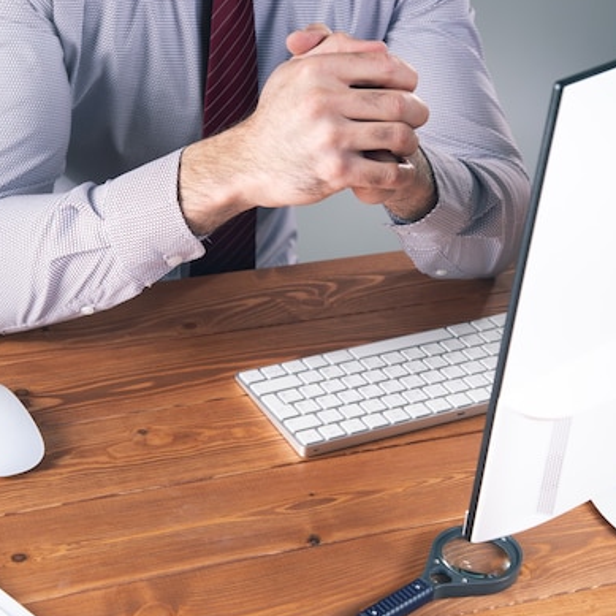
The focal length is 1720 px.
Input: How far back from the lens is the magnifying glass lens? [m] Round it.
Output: About 1.2 m.
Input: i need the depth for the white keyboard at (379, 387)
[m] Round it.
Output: About 1.4 m.
